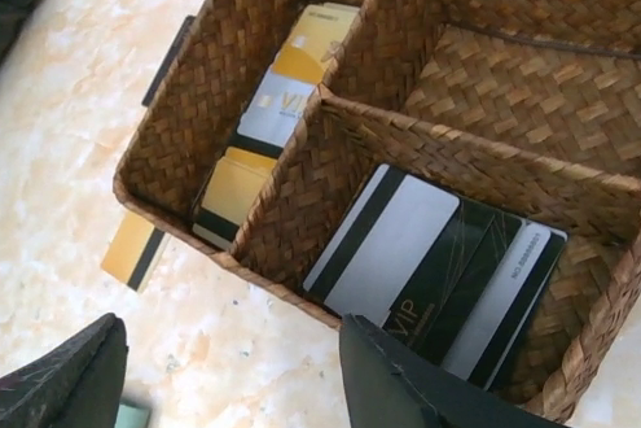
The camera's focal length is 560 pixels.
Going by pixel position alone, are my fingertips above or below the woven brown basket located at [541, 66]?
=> below
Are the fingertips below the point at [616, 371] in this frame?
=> no
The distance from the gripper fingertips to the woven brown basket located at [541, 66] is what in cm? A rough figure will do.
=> 25
